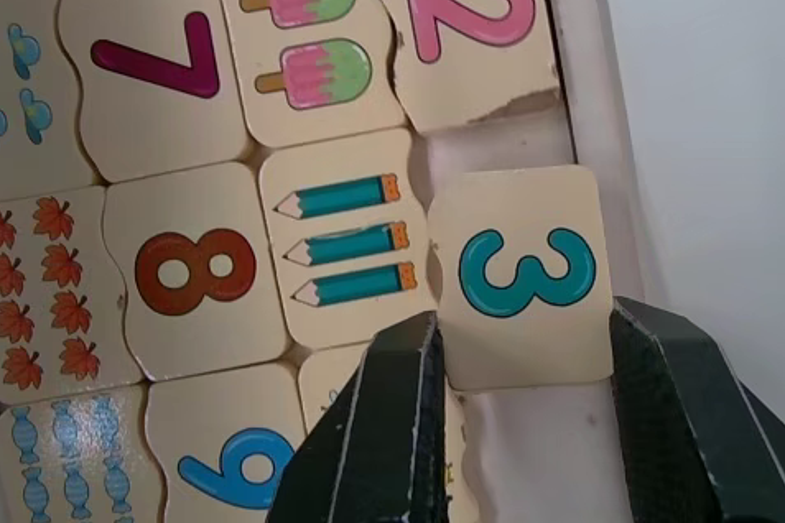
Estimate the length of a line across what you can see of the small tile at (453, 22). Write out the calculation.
Real span ~ 2.6 cm
Endpoints: (397, 33), (546, 6)
Span in pixels = sqrt((546 - 397)**2 + (33 - 6)**2) = 151 px
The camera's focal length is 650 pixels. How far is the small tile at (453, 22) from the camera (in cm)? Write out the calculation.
Depth = focal length * real span / span in pixels = 650 * 2.6 / 151 = 11.2 cm
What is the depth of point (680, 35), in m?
0.114
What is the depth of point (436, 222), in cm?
10.2
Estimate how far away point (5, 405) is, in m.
0.118
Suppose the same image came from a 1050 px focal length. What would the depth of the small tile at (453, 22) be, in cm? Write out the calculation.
Depth = focal length * real span / span in pixels = 1050 * 2.6 / 151 = 18.1 cm
